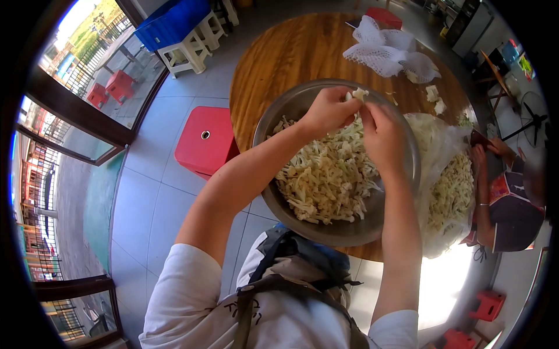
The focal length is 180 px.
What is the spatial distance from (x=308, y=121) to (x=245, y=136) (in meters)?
0.24

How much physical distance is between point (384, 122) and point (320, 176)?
0.18 meters

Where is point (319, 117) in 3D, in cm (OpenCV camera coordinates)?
(5.2, -9.3, 25.1)

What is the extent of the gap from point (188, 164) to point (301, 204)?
563mm

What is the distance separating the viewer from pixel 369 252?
375mm

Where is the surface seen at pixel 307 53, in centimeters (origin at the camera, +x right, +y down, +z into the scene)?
(8.0, -43.4, 49.9)

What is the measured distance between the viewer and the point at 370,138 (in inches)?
9.33

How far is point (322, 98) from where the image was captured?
0.829ft

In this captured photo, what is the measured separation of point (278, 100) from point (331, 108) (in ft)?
0.47

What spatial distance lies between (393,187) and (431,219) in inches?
9.91

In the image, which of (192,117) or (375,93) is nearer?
(375,93)

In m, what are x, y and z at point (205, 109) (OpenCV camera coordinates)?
(-0.369, -0.326, 0.729)

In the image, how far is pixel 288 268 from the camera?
1.365ft

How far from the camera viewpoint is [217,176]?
10.27 inches

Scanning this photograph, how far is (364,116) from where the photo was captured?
0.26m

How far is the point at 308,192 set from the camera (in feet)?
1.15

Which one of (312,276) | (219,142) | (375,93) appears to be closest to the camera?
(375,93)

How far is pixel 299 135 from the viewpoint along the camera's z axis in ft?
0.86

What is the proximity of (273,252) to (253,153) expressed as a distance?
0.32 metres

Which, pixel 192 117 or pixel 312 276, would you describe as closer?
pixel 312 276

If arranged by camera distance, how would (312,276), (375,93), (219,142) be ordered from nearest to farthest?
(375,93), (312,276), (219,142)

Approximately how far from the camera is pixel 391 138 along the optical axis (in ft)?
0.70
